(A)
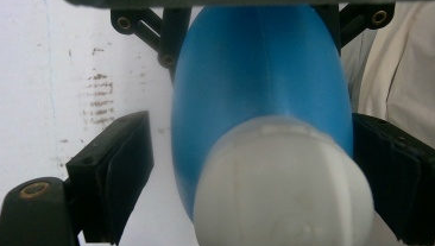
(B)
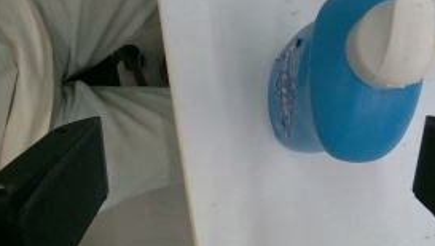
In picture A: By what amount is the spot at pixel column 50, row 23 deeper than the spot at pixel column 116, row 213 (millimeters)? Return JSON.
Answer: {"answer_mm": 235}
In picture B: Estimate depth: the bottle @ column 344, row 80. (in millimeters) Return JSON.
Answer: {"answer_mm": 147}
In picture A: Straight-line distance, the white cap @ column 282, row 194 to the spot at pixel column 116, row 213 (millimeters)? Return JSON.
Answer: {"answer_mm": 71}
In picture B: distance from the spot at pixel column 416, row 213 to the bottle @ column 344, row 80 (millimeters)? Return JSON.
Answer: {"answer_mm": 237}
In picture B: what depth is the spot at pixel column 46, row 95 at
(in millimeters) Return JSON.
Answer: {"answer_mm": 438}
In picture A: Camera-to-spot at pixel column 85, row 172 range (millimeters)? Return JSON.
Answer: {"answer_mm": 81}
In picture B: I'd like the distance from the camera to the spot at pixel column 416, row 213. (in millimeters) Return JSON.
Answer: {"answer_mm": 317}
